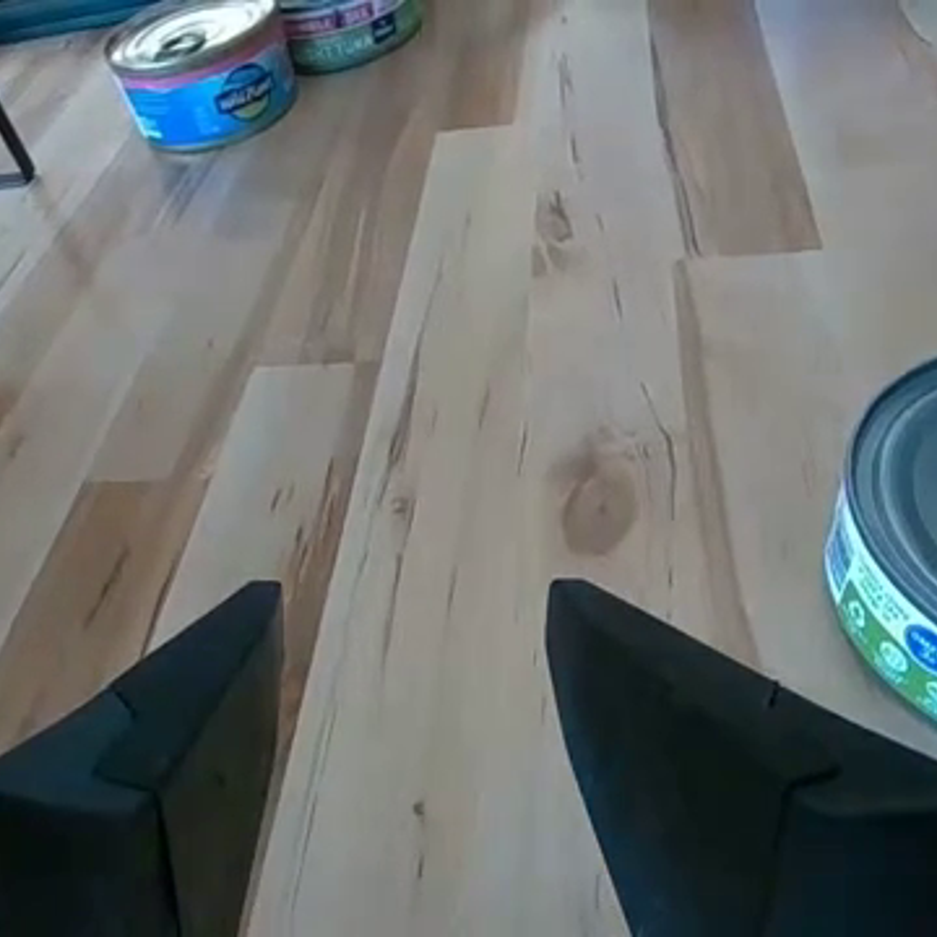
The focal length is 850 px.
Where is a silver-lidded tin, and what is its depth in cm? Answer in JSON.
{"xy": [196, 55], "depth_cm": 36.7}
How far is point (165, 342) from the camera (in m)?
0.30
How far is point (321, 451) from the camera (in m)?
0.25
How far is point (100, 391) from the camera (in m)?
0.29
